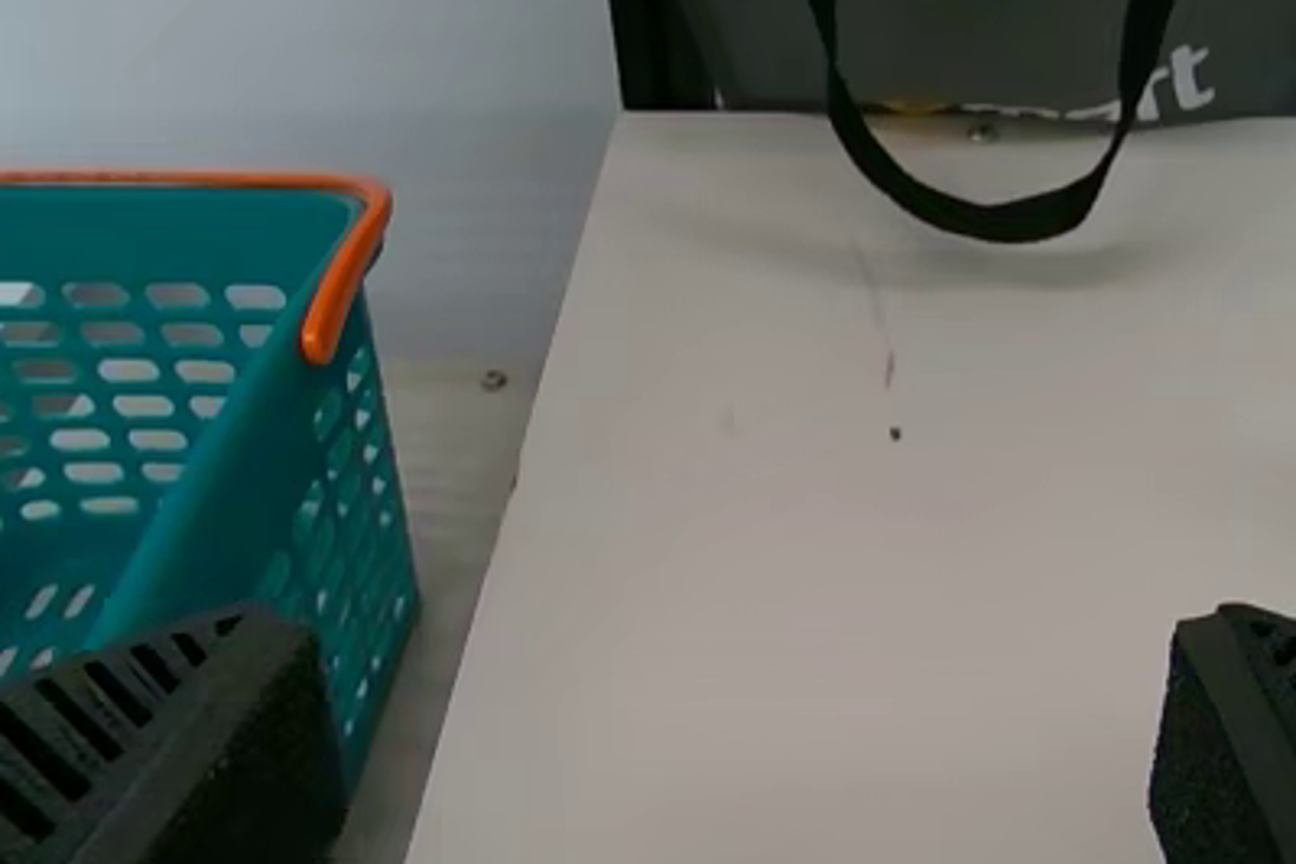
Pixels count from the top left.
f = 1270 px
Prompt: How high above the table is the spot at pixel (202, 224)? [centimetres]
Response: It's 2.6 cm up.

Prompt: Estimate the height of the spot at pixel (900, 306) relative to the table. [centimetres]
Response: It's 0.0 cm up.

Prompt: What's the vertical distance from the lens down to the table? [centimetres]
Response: It's 29.7 cm up.

